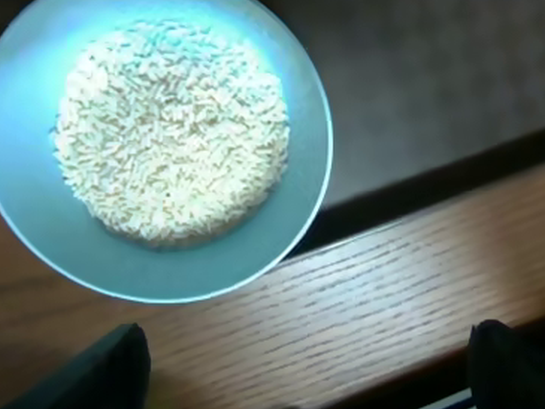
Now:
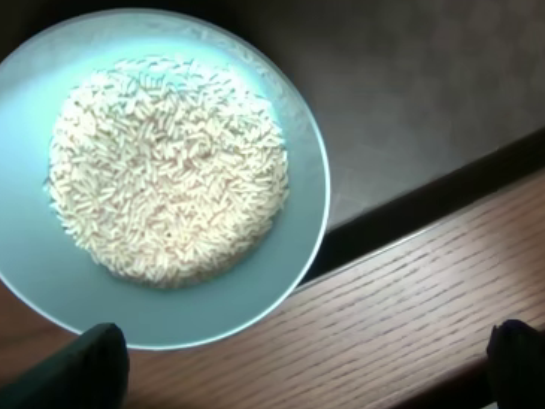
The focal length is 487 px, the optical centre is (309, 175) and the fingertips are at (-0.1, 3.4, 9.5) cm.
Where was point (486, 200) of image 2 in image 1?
[469, 196]
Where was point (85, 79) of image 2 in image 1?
[103, 35]
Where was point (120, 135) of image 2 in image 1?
[131, 93]
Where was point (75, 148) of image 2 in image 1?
[84, 101]
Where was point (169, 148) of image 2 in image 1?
[178, 110]
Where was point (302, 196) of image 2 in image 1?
[299, 171]
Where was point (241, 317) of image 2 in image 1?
[225, 281]
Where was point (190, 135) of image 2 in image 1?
[199, 100]
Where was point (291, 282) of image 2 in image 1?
[279, 254]
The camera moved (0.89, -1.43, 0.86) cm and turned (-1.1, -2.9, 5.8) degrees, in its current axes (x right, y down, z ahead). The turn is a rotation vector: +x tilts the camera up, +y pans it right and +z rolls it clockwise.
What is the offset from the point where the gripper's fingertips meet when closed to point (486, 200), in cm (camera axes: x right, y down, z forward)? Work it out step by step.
Match in image 1: (469, 196)
Lens distortion: small
With the camera's turn undone = (469, 196) rotated by (1.1, 2.9, -5.8) degrees = (498, 169)
Disparity in y = 169 - 200 = -31 px
Pixels from centre = 169 - 175 = -6 px
Depth = (focal length * move down - pixels from centre * move ahead) / disparity = (487 * (-1.43) - (-6) * 0.86) / (-31) = (-696.41 - (-5.16)) / (-31) = -691.25 / (-31) = 22.3 cm
Right of the camera = (x - centre x) * depth / focal length = (486 - 309) * 22.3 / 487 = 8.1 cm
Down from the camera = (y - centre y) * depth / focal length = (200 - 175) * 22.3 / 487 = 1.1 cm
Offset = (right, down, depth) - fingertips = (8.1, 1.1, 22.3) - (-0.1, 3.4, 9.5) = (8.2, -2.3, 12.8) cm
Is that point where the fingertips would close? no
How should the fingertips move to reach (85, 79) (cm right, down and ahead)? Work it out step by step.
Match in image 1: (103, 35)
Lens distortion: small
With the camera's turn undone = (103, 35) rotated by (1.1, 2.9, -5.8) degrees = (117, 48)
Disparity in x = 117 - 85 = 32 px
Pixels from centre = 117 - 309 = -192 px
Depth = (focal length * move right - pixels from centre * move ahead) / disparity = (487 * 0.89 - (-192) * 0.86) / 32 = (433.43 - (-165.12)) / 32 = 598.55 / 32 = 18.7 cm
Right of the camera = (x - centre x) * depth / focal length = (85 - 309) * 18.7 / 487 = -8.6 cm
Down from the camera = (y - centre y) * depth / focal length = (79 - 175) * 18.7 / 487 = -3.7 cm
Offset = (right, down, depth) - fingertips = (-8.6, -3.7, 18.7) - (-0.1, 3.4, 9.5) = (-8.5, -7.1, 9.2) cm
Is that point where the fingertips would close? no
